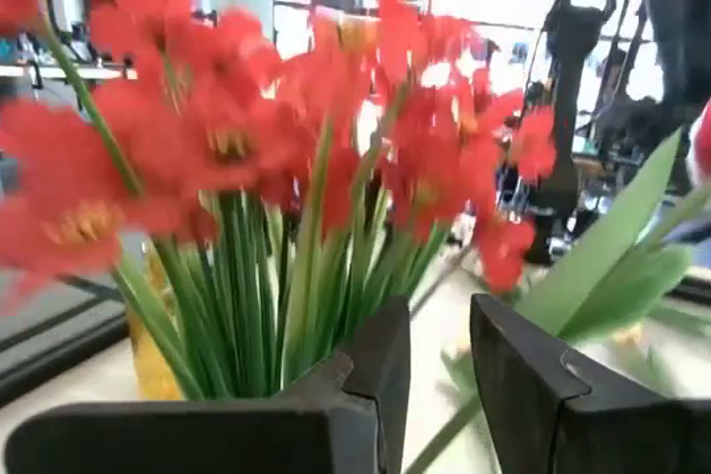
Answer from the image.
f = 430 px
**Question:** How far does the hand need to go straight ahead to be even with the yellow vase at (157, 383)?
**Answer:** About 0.190 metres.

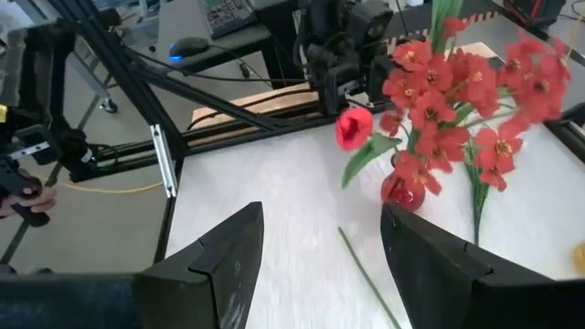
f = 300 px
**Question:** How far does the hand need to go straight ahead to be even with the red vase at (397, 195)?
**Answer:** About 0.322 metres.

